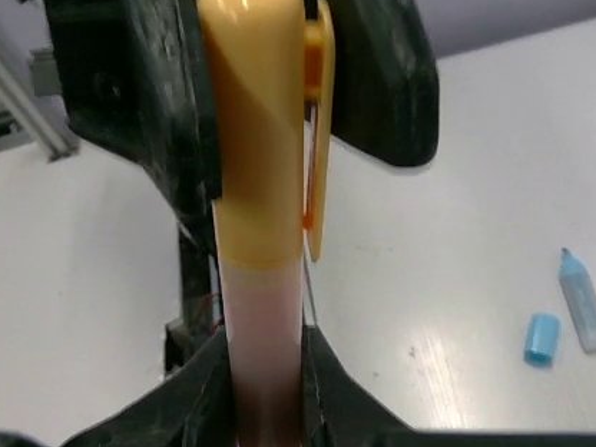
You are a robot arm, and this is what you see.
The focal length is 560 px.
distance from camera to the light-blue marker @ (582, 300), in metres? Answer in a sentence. The light-blue marker @ (582, 300) appears at a camera distance of 0.499 metres.
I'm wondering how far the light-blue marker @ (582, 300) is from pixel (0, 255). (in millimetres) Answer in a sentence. In the real scene, pixel (0, 255) and the light-blue marker @ (582, 300) are separated by 661 millimetres, point to point.
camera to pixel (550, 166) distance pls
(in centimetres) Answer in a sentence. The camera is separated from pixel (550, 166) by 60.4 centimetres.
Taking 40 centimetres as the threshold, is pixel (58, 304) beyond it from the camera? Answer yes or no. Yes.
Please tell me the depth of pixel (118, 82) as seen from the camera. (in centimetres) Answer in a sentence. Pixel (118, 82) appears at a camera distance of 12.6 centimetres.
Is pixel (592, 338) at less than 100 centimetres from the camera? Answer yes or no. Yes.
